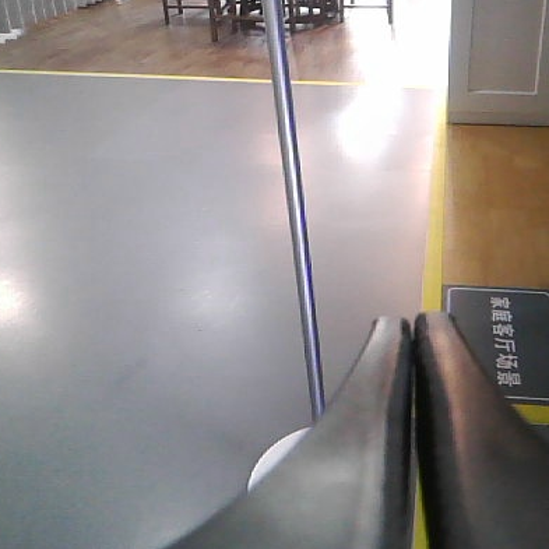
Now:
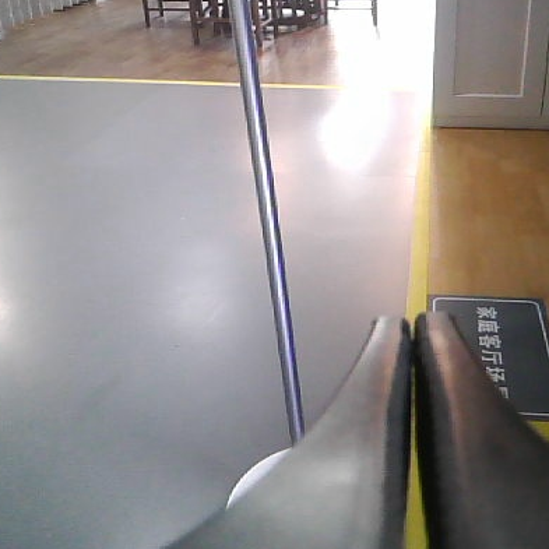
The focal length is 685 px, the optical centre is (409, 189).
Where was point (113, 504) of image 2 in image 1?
[141, 478]
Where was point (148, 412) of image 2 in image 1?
[173, 392]
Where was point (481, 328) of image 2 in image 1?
[494, 317]
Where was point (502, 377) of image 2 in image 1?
[515, 364]
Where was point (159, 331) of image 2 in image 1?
[183, 316]
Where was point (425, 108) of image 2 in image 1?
[440, 104]
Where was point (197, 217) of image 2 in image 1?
[218, 208]
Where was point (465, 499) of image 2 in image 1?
on the gripper
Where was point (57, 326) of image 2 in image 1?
[85, 310]
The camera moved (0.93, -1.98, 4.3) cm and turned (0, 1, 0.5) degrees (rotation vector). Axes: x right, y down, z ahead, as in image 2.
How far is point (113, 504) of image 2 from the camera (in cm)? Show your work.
Same point in image 1: (141, 478)
Lens distortion: small
Without the rotation = (141, 478) rotated by (0, -1, -0.5) degrees = (130, 482)
Parallax in y = 482 - 504 = -22 px
Pixels from centre = 482 - 189 = 293 px
Depth = (focal length × move down - pixels from centre × move ahead) / parallax = (685 × (-1.98) - 293 × 4.3) / (-22) = (-1356.3 - 1259.9) / (-22) = -2616.2 / (-22) = 118.9 cm
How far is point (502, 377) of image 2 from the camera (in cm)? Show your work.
Same point in image 1: (515, 364)
Lens distortion: small
Without the rotation = (515, 364) rotated by (0, -1, -0.5) degrees = (504, 363)
Parallax in y = 363 - 377 = -14 px
Pixels from centre = 363 - 189 = 174 px
Depth = (focal length × move down - pixels from centre × move ahead) / parallax = (685 × (-1.98) - 174 × 4.3) / (-14) = (-1356.3 - 748.2) / (-14) = -2104.5 / (-14) = 150.3 cm
